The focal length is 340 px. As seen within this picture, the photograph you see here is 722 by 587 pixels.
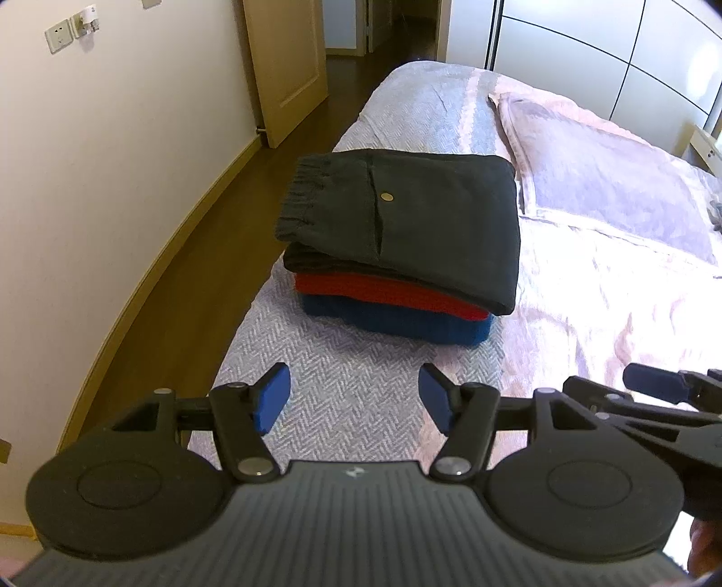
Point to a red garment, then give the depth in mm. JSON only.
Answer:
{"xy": [384, 291], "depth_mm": 395}

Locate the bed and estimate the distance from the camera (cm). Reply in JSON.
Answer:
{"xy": [352, 406], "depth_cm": 39.2}

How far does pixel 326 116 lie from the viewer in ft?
6.28

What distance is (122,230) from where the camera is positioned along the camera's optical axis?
973mm

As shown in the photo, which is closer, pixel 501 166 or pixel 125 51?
pixel 501 166

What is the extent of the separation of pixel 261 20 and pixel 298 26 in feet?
1.22

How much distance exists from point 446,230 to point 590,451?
0.33m

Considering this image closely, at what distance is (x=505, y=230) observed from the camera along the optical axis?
378 mm

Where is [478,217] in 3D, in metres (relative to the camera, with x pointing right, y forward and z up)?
(0.148, 0.378, 0.082)

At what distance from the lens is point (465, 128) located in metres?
0.73

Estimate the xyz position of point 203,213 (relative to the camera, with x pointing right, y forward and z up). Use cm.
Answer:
(-69.0, 140.6, 33.1)

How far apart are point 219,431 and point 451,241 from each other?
325 millimetres

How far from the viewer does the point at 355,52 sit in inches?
104.35

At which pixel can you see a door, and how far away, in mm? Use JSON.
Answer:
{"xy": [284, 67], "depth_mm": 1483}

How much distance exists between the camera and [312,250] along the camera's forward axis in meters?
0.39

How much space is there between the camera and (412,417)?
383mm

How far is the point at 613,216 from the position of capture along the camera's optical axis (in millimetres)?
578

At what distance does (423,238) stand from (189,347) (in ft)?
3.29

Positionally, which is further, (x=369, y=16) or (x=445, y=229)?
(x=369, y=16)

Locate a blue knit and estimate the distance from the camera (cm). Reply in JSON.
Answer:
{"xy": [406, 323], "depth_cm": 44.7}

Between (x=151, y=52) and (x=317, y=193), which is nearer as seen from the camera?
(x=317, y=193)
